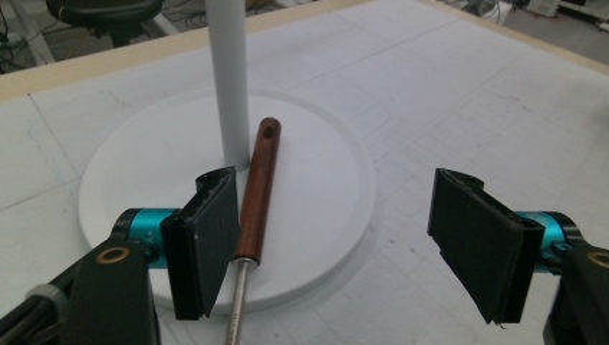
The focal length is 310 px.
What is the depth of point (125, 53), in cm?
37.2
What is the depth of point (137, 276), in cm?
5.8
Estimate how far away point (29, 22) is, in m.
1.437
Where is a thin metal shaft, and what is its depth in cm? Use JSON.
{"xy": [246, 263], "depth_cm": 17.0}
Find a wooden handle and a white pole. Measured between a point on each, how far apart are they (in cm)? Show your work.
Wooden handle: at (256, 197), depth ≈ 19.8 cm
White pole: at (233, 99), depth ≈ 18.5 cm
Gap in the image plane ≈ 6.0 cm
Depth gap = 19.8 − 18.5 = 1.3 cm
Distance = √(gap in the image plane² + depth gap²) = √(6.0² + 1.3²) = 6.1 cm
